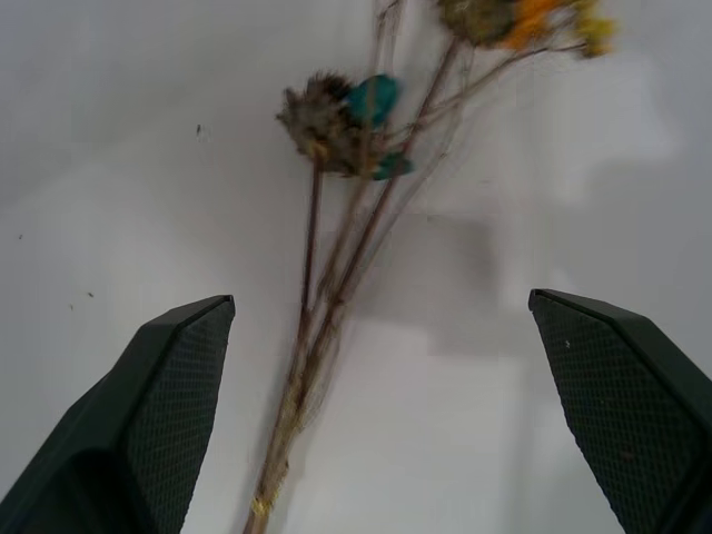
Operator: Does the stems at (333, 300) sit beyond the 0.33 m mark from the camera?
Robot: no
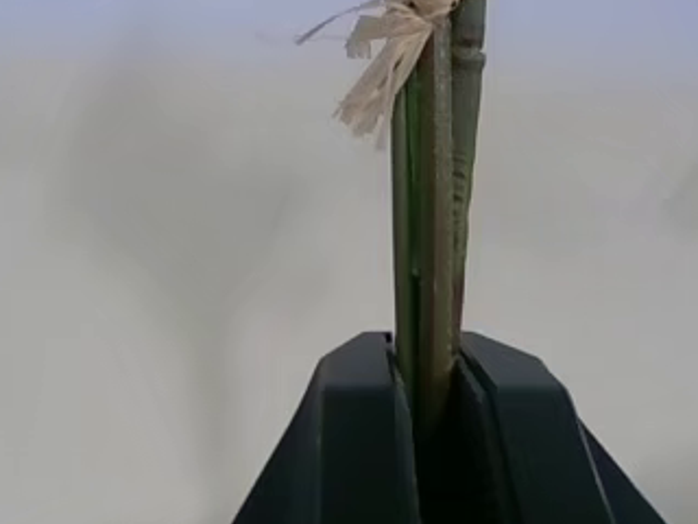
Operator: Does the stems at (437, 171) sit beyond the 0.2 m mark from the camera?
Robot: no
